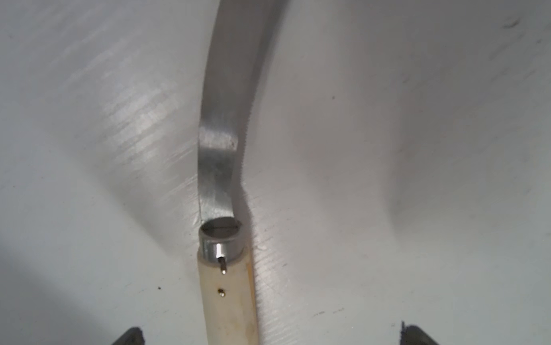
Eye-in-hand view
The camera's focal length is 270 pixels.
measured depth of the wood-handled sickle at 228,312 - 10.7 cm
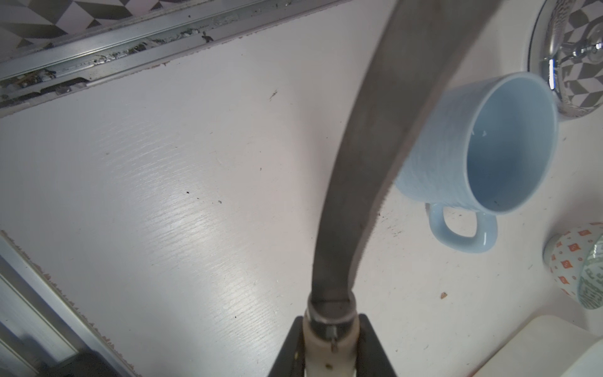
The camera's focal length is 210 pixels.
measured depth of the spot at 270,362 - 24.0 cm
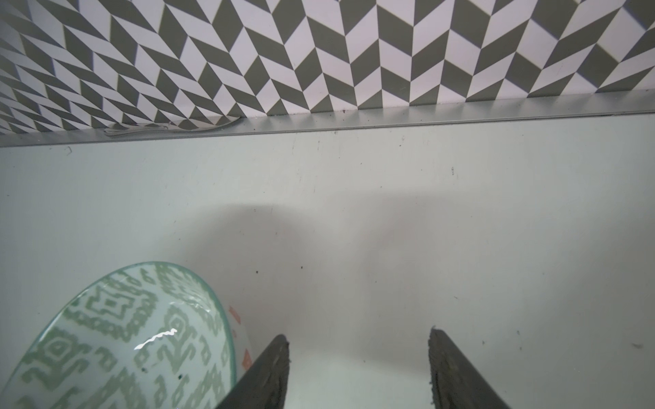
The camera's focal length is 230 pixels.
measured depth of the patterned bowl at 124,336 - 13.0 cm
